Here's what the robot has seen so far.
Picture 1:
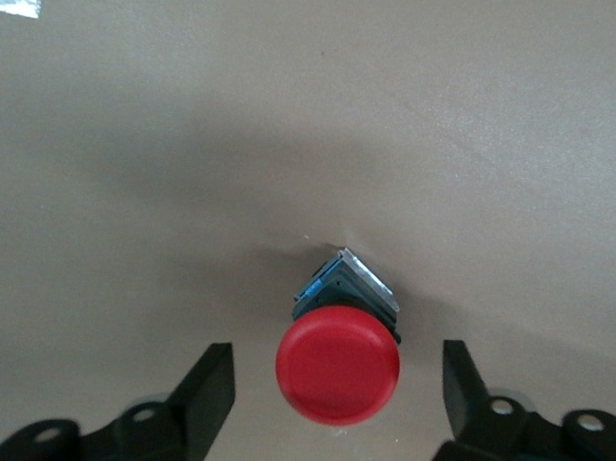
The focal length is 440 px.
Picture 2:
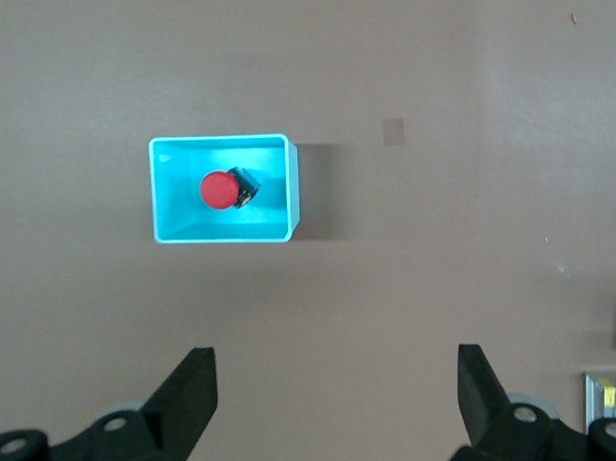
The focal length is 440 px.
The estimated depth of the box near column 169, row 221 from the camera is 474 mm.
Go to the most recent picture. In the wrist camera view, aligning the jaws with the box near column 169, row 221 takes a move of 202 mm left and 3 mm up.
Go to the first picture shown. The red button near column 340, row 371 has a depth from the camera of 135 mm.
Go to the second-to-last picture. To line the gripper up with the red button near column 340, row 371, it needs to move 2 mm right.
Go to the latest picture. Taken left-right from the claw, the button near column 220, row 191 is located 135 mm left.
